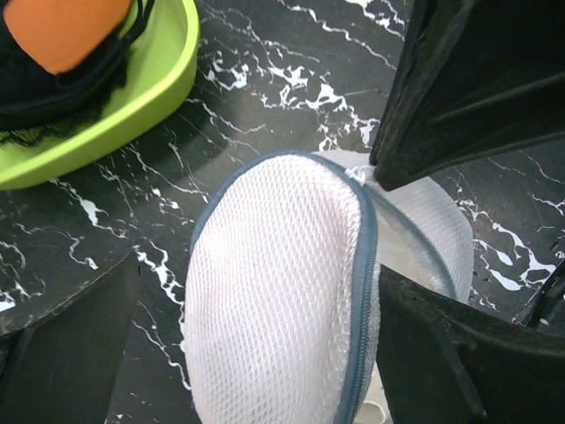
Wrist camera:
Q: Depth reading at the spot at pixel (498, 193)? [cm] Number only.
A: 33.3
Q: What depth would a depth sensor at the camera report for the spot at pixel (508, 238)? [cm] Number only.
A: 32.7
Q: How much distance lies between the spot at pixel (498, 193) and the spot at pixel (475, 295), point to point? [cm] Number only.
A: 8.8
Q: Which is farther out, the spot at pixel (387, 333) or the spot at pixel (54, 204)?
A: spot at pixel (54, 204)
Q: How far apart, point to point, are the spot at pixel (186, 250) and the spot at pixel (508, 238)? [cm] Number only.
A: 27.3
